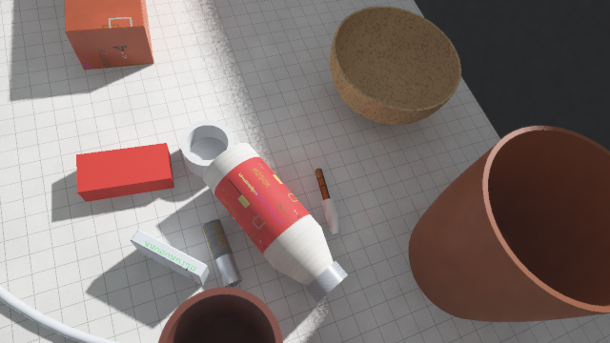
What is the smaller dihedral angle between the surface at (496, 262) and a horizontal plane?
About 90°

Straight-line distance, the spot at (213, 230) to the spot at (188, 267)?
About 39mm

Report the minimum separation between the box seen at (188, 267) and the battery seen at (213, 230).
About 6mm

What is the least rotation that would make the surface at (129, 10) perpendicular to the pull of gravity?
About 0°

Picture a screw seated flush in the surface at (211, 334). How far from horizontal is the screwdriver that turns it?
About 90°

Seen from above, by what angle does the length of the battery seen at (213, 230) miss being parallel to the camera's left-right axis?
About 66°

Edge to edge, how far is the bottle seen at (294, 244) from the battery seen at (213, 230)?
About 10mm

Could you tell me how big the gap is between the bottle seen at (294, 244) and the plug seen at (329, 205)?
About 17mm

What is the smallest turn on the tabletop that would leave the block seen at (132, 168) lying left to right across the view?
About 14°

